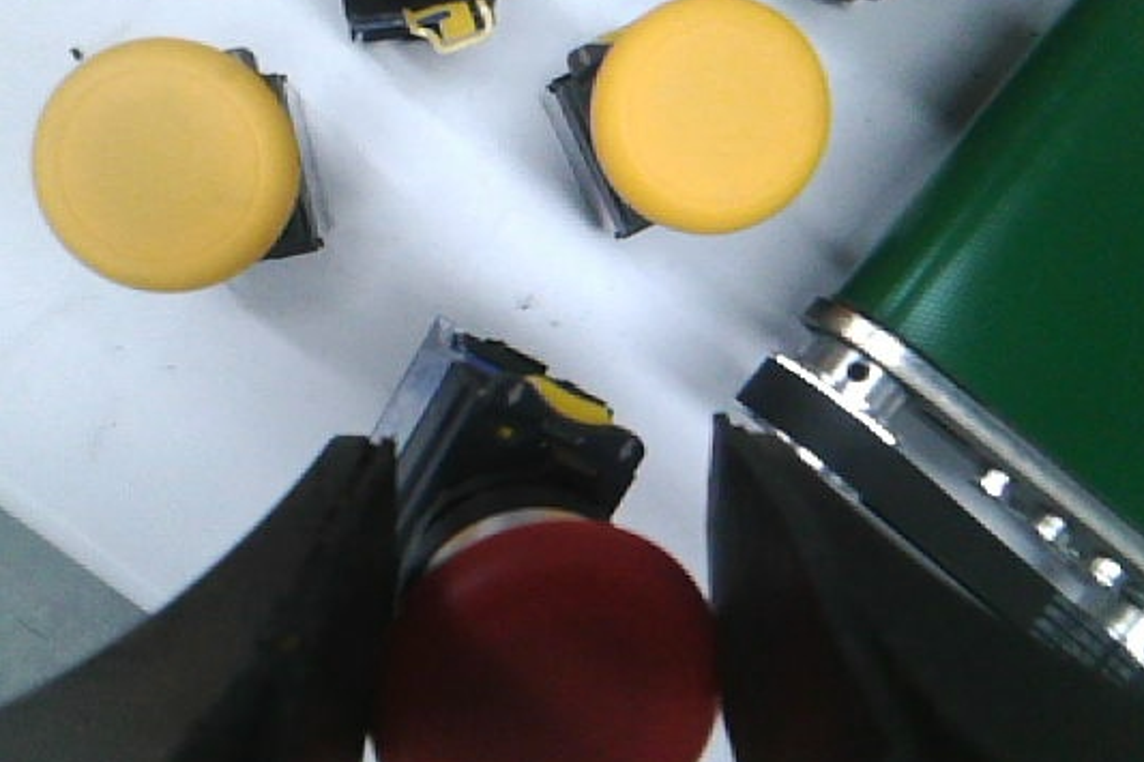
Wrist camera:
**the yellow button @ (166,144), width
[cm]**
3.8 cm or so.

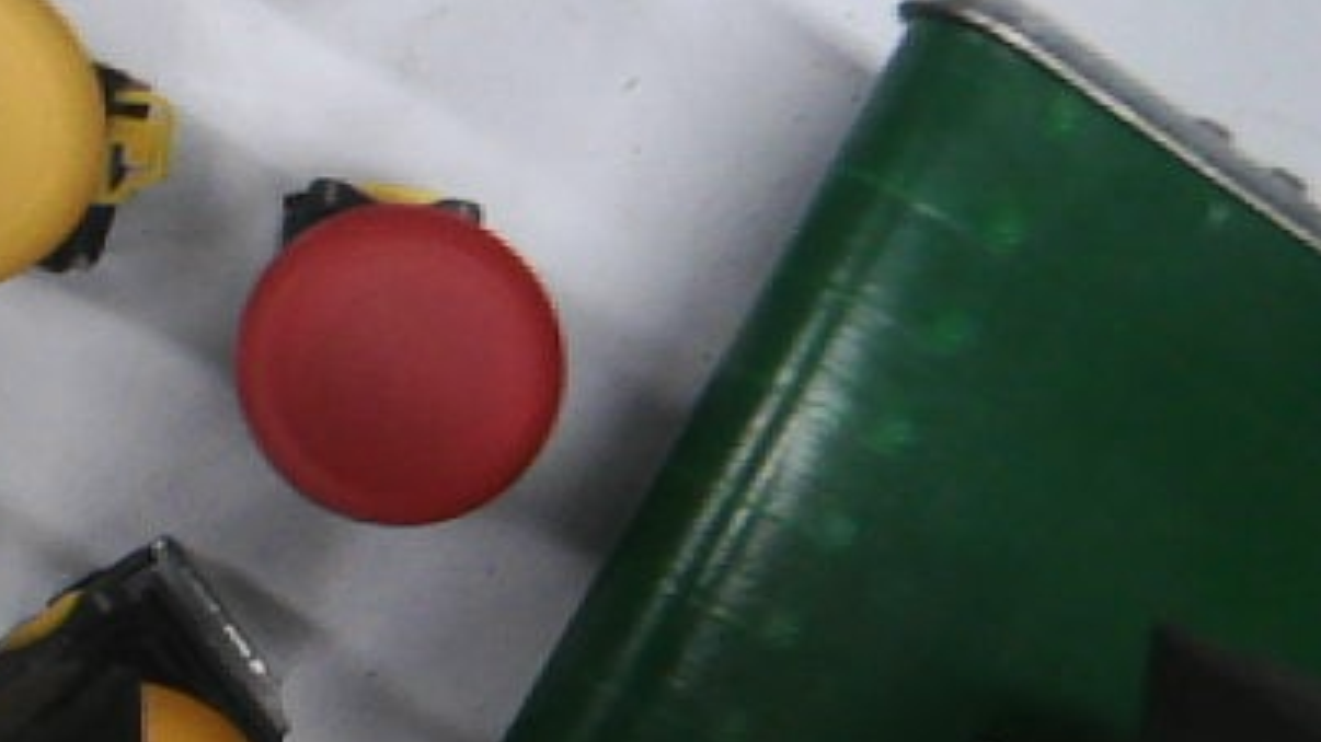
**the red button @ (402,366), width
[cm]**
3.7 cm or so.

